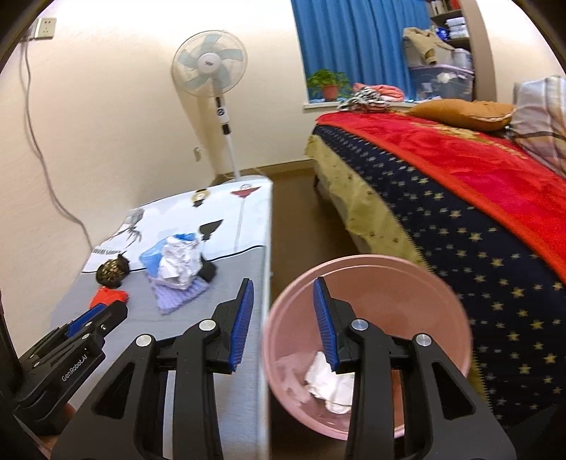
The actual distance between the bed @ x=460, y=197 and the pink bin @ x=435, y=283 is close to 0.119m.
As far as I can tell, the pink bin @ x=435, y=283 is 0.237m from the camera.
The depth of the bed @ x=460, y=197 is 0.190m.
In this image, the spot at x=331, y=196 is behind the spot at x=178, y=214 by roughly 0.316m.
In camera coordinates, the spot at x=163, y=255 has a depth of 0.302m.
